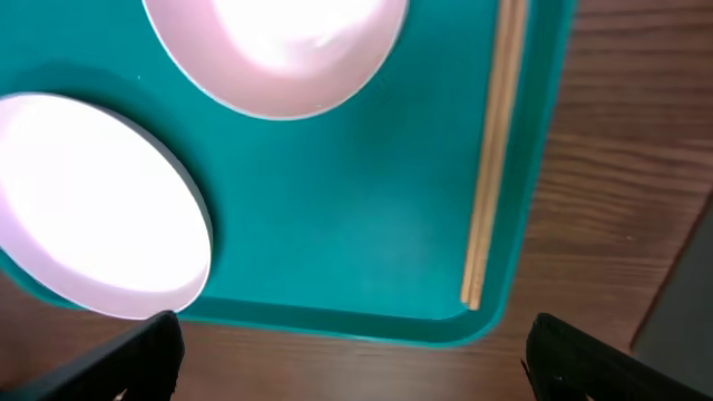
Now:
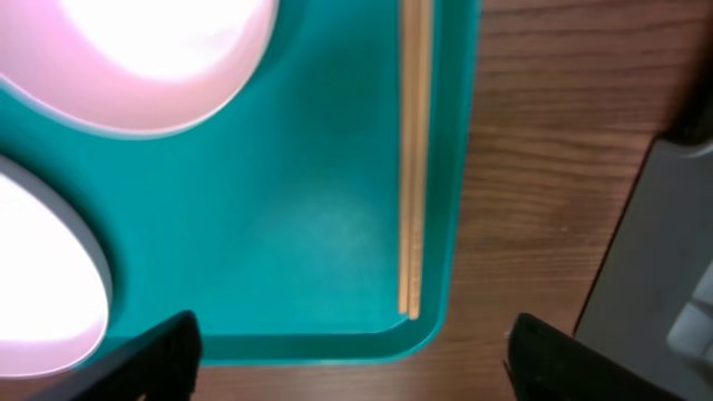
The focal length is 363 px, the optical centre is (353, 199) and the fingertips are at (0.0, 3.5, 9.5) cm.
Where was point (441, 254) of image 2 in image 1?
[507, 252]
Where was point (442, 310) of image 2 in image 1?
[502, 305]
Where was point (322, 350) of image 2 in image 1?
[383, 329]
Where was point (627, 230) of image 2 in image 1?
[699, 246]
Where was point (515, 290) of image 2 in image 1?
[573, 293]
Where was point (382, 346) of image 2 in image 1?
[440, 333]
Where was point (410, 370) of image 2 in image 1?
[464, 361]
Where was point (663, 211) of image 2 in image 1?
out of view
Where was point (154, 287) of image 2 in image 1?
[245, 255]
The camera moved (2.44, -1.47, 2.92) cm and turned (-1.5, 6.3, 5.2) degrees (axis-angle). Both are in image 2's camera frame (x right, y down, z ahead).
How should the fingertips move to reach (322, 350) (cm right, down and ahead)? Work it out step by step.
In image 1: (383, 329)
Lens distortion: small
Without the rotation = (383, 329) rotated by (1.5, -6.3, -5.2) degrees = (354, 316)
Disparity in y = 316 - 350 = -34 px
Pixels from centre = 316 - 199 = 117 px
Depth = (focal length · move down - pixels from centre · move ahead) / disparity = (363 · (-1.47) - 117 · 2.92) / (-34) = (-533.61 - 341.64) / (-34) = -875.25 / (-34) = 25.7 cm
Right of the camera = (x - centre x) · depth / focal length = (322 - 353) · 25.7 / 363 = -2.2 cm
Down from the camera = (y - centre y) · depth / focal length = (350 - 199) · 25.7 / 363 = 10.7 cm
From the fingertips = (right, down, depth) - fingertips = (-2.2, 10.7, 25.7) - (0.0, 3.5, 9.5) = (-2.2, 7.2, 16.2) cm
Between the fingers? no
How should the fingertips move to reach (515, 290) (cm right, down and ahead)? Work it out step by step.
In image 1: (573, 293)
Lens distortion: small
Without the rotation = (573, 293) rotated by (1.5, -6.3, -5.2) degrees = (527, 261)
Disparity in y = 261 - 290 = -29 px
Pixels from centre = 261 - 199 = 62 px
Depth = (focal length · move down - pixels from centre · move ahead) / disparity = (363 · (-1.47) - 62 · 2.92) / (-29) = (-533.61 - 181.04) / (-29) = -714.65 / (-29) = 24.6 cm
Right of the camera = (x - centre x) · depth / focal length = (515 - 353) · 24.6 / 363 = 11.0 cm
Down from the camera = (y - centre y) · depth / focal length = (290 - 199) · 24.6 / 363 = 6.2 cm
From the fingertips = (right, down, depth) - fingertips = (11.0, 6.2, 24.6) - (0.0, 3.5, 9.5) = (11.0, 2.7, 15.1) cm
Between the fingers? no
